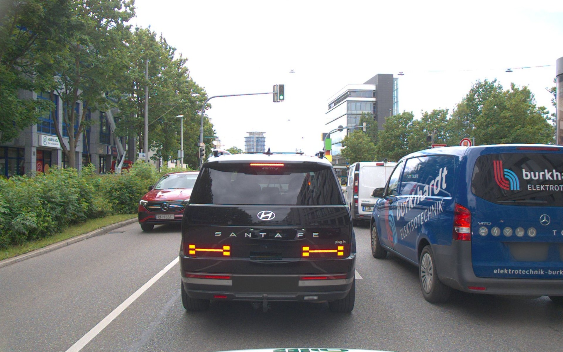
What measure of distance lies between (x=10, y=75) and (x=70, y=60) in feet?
20.3

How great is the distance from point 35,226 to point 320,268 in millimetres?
7830

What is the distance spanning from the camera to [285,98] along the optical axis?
27.5m

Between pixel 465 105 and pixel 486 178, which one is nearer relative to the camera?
pixel 486 178

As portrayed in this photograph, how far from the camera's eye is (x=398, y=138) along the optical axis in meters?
67.7

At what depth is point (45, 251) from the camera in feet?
32.1

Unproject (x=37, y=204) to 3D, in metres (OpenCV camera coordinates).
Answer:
(-5.51, 0.66, 10.50)

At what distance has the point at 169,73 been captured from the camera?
1877 inches

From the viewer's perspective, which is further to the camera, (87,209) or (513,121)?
(513,121)

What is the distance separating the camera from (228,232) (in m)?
4.35

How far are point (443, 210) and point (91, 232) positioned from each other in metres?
10.0

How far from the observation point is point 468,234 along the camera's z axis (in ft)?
16.6

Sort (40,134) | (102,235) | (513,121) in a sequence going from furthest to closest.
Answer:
1. (513,121)
2. (40,134)
3. (102,235)

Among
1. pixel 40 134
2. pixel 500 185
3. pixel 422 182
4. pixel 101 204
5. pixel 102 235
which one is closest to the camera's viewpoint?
pixel 500 185

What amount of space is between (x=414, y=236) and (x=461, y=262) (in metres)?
1.50

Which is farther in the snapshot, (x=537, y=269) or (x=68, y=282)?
(x=68, y=282)

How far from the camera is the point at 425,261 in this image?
20.2 feet

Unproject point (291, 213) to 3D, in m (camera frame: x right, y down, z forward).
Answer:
(0.05, 0.36, 4.44)

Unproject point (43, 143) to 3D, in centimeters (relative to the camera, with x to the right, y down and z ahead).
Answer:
(-1606, -189, 3133)

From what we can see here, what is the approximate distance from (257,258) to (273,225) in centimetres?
34

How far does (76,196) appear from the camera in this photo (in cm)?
1220

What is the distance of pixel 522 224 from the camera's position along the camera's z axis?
16.2 ft

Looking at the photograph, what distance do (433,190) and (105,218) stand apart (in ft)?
38.8
